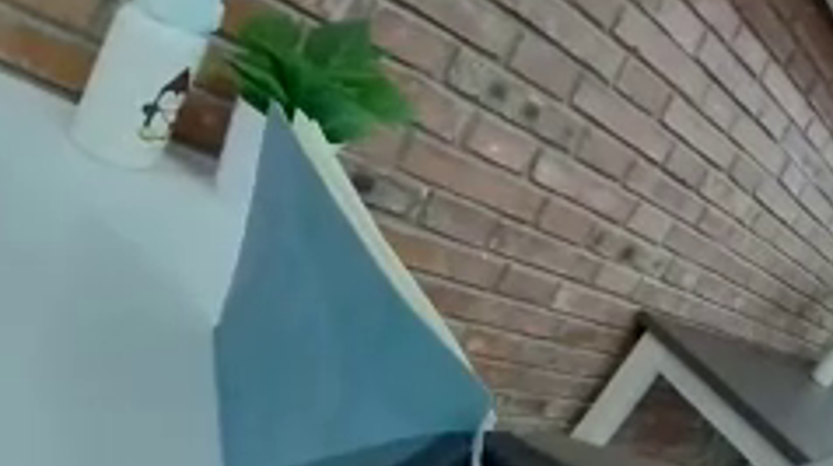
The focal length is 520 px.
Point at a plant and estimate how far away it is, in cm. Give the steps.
Pixel: (309, 68)
Edge pixels: (228, 72), (396, 86)
Size in the image = sqrt((396 - 228)^2 + (86 - 72)^2) = 169 px
True size: about 15.0 cm
Distance from the camera = focal length * true size / size in the image = 520 * 15.0 / 169 = 46.2 cm
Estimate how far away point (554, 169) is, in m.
0.778
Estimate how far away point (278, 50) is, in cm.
44.4
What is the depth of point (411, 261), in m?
0.730
